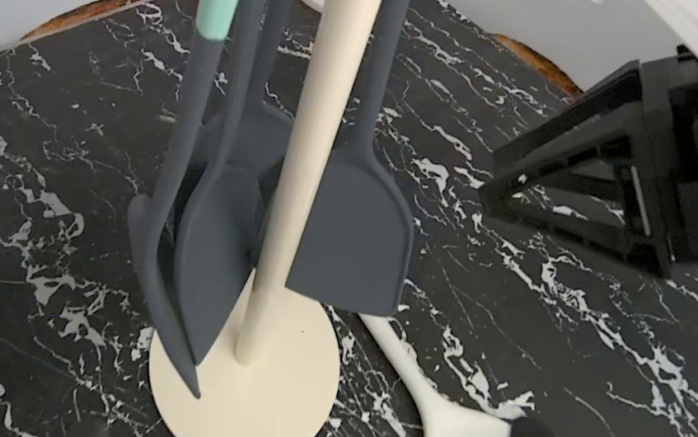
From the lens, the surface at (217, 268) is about 12.6 in away.
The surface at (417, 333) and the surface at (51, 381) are 10.7 in apart.
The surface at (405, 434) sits 16.9 in from the camera.
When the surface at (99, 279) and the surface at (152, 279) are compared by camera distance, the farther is the surface at (99, 279).
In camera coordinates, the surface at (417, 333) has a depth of 18.6 in.
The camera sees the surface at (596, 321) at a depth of 21.0 in.
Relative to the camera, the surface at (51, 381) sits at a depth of 14.7 in.
